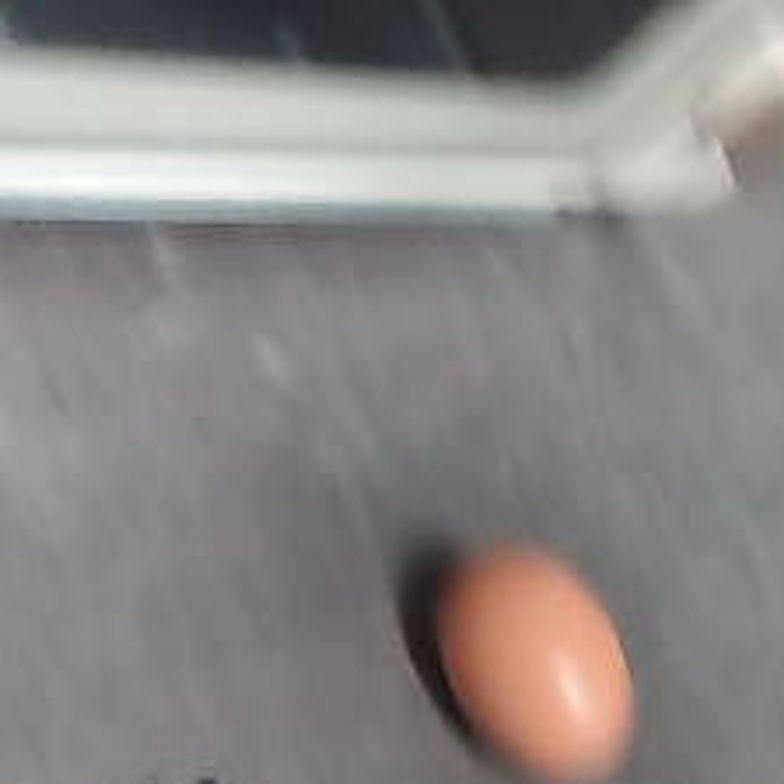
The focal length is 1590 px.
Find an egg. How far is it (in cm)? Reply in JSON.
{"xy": [526, 635], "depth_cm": 39.1}
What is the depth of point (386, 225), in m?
0.499
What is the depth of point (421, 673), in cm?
41.2
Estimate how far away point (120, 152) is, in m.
0.403
